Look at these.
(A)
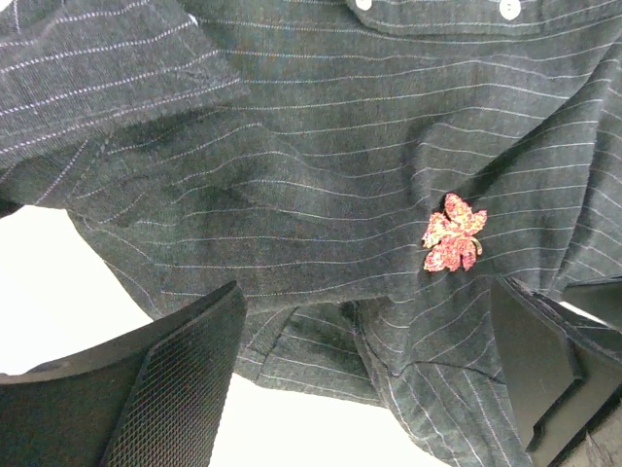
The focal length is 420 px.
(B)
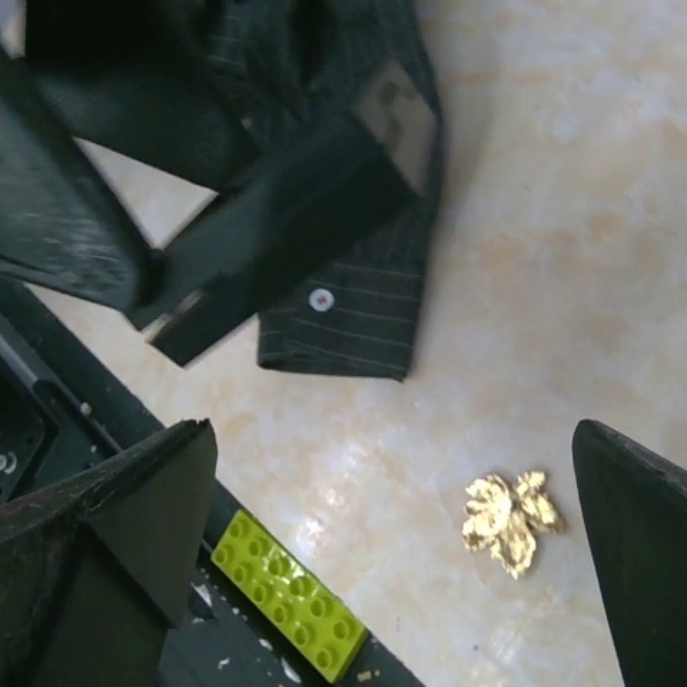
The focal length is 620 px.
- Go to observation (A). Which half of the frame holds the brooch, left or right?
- Right
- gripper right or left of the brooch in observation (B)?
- Left
